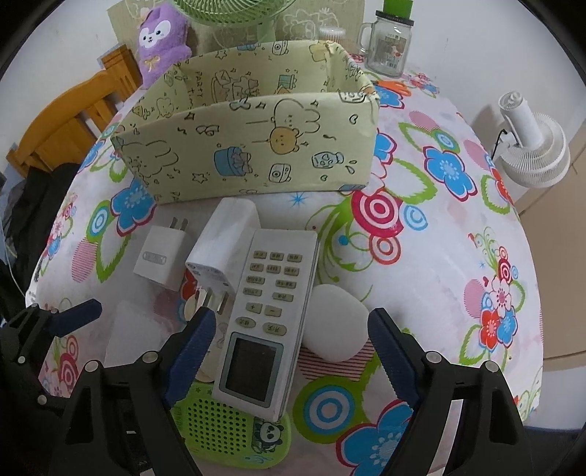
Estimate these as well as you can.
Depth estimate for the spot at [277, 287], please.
Somewhere near 5.2 inches.
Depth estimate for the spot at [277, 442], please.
Somewhere near 4.5 inches.
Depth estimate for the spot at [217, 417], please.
Somewhere near 4.8 inches.
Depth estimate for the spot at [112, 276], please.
Somewhere near 6.9 inches.
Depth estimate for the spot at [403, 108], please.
Somewhere near 10.2 inches.
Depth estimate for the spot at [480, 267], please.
Somewhere near 6.5 inches.
